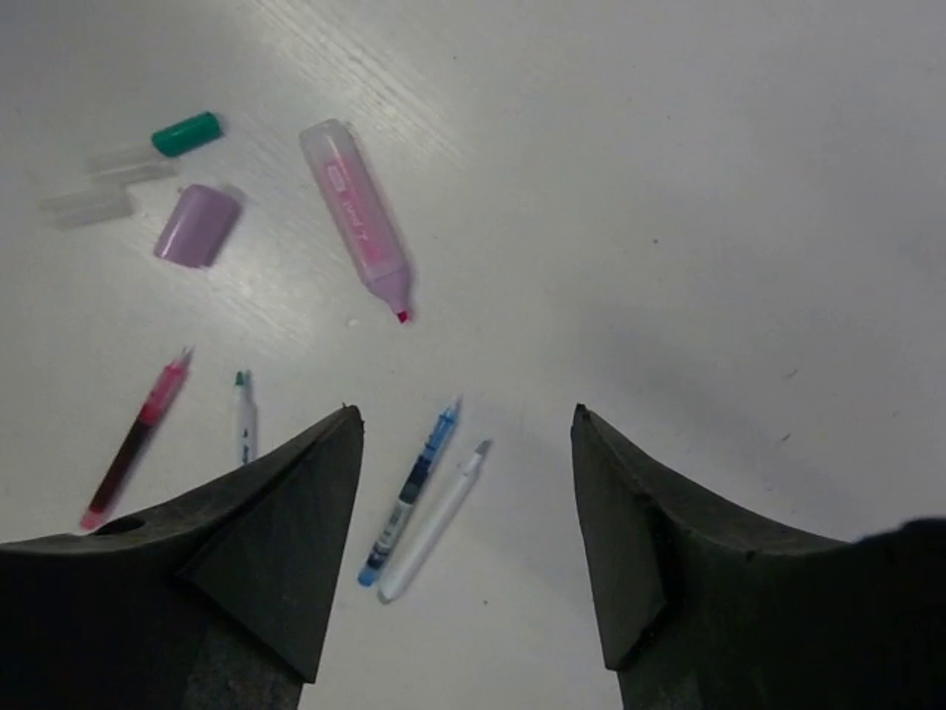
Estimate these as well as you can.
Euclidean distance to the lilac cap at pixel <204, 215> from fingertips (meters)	0.204
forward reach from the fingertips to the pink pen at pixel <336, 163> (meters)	0.170
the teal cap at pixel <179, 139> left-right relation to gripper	left
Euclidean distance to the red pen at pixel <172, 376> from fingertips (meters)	0.226
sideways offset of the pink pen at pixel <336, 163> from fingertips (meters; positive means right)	-0.068
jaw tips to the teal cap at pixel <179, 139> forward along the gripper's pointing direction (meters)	0.178
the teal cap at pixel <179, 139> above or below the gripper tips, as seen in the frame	above
